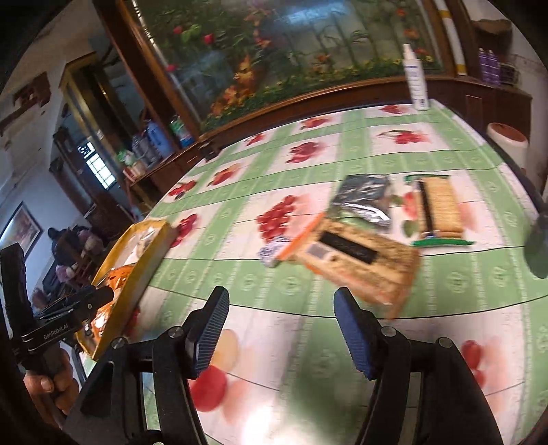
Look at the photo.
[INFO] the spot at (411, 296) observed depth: 13.9 centimetres
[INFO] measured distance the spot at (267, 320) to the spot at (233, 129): 140.2 centimetres
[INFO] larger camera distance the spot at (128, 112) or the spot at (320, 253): the spot at (128, 112)
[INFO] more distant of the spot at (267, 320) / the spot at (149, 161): the spot at (149, 161)
